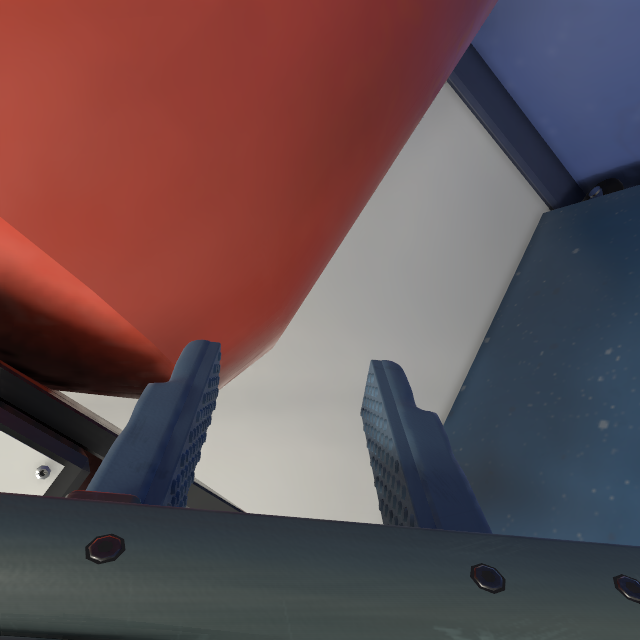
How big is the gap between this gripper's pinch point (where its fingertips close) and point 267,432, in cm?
58.2

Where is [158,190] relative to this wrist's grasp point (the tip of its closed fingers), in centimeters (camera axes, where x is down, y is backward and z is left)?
(-6.8, -3.1, 5.3)

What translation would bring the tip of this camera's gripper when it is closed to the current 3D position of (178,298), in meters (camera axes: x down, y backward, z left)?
(-0.028, -0.059, 0.053)

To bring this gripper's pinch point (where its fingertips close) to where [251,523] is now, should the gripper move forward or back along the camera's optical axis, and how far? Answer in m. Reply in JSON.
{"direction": "back", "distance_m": 0.091}

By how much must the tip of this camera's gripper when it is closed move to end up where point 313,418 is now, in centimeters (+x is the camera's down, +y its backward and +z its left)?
(12.9, -59.9, 0.1)

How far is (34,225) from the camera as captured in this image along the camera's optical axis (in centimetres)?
17.7

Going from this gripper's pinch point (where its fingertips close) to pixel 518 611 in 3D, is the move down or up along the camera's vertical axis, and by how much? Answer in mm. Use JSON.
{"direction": "down", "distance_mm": 18}

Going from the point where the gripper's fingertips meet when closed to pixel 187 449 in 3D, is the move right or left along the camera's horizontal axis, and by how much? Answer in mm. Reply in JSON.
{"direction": "left", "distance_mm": 21}

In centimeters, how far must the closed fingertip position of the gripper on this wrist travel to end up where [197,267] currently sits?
8.3

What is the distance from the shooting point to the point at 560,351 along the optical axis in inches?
31.20

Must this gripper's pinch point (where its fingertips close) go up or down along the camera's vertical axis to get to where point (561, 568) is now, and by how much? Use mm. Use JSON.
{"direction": "down", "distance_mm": 17}

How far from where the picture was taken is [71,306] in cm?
20.6

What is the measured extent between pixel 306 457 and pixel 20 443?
0.599 m

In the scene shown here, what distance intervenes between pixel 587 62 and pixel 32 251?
1.017 m

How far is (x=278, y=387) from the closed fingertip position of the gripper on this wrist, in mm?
582

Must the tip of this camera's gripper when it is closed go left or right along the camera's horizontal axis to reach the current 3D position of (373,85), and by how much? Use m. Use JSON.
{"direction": "right", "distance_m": 0.038}

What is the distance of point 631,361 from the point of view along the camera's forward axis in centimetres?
68.8

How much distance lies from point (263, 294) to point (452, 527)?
182 mm

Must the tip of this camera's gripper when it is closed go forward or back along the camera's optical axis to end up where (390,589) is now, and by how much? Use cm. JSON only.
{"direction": "back", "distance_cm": 9.8}

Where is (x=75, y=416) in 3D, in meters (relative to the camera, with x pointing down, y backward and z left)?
(0.041, -0.218, 0.105)
